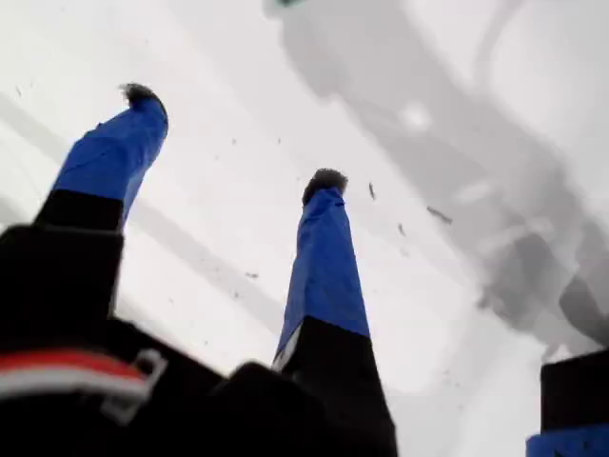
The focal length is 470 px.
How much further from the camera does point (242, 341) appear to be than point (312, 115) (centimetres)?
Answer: 11.6 cm
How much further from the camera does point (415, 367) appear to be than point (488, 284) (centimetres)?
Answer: 4.2 cm
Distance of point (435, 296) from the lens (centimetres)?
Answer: 28.0 cm
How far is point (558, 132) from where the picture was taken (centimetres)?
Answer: 22.1 cm
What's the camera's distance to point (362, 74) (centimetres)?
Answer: 25.2 cm
